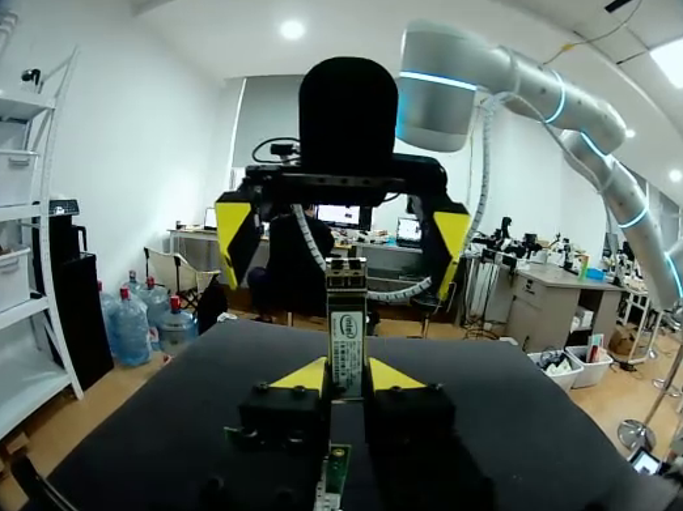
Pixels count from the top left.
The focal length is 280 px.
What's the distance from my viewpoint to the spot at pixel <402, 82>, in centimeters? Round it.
approximately 28 centimeters
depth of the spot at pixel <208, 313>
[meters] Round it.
approximately 1.94 meters
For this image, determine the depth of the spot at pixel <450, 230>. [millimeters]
approximately 122 millimeters
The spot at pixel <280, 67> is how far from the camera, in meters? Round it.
approximately 2.48 meters
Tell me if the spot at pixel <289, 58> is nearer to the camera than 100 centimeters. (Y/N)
N
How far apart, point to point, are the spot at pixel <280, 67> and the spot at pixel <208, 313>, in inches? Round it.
approximately 103 inches
